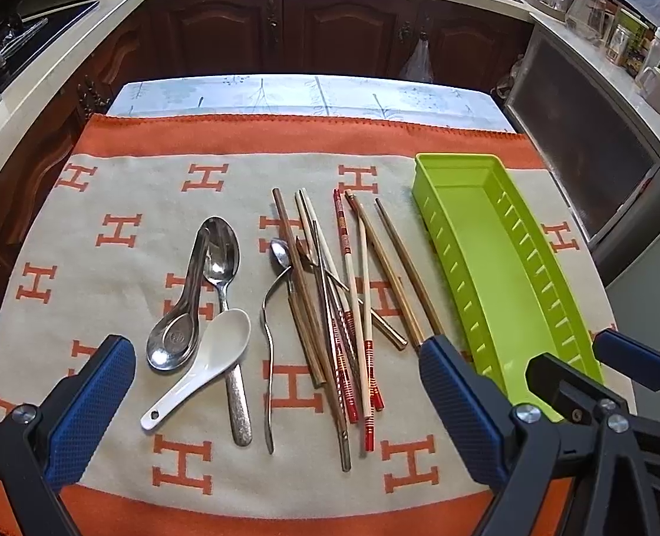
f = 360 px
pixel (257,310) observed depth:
302 millimeters
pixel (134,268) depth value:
304 millimeters
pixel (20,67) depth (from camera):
341 millimeters
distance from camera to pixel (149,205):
344 millimeters
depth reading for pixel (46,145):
381 millimeters
